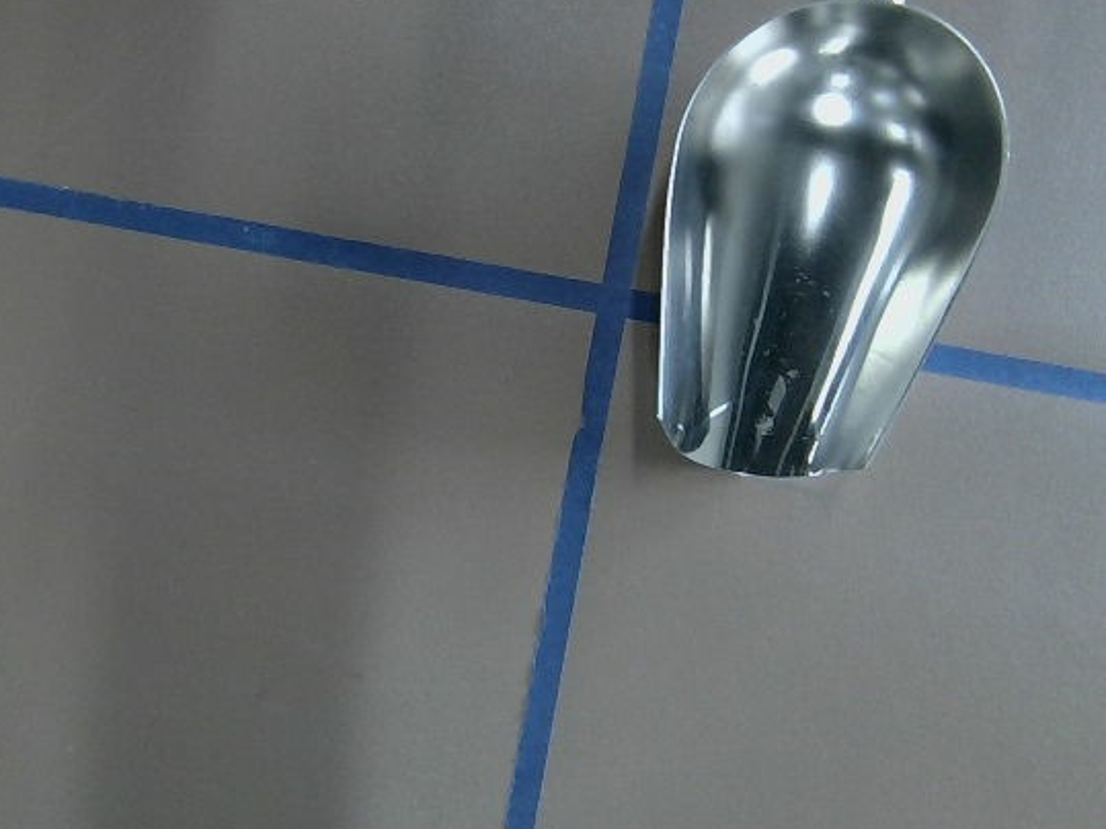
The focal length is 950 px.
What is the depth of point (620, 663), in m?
0.317
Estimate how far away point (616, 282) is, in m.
0.318
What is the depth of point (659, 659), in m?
0.317
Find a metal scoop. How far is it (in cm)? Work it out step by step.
Pixel: (832, 230)
Edges: (681, 119), (984, 230)
Span in the image = sqrt((984 - 681)^2 + (230 - 119)^2) = 323 px
Actual span: about 9.6 cm
Depth = focal length * actual span / span in the image = 950 * 9.6 / 323 = 28.2 cm
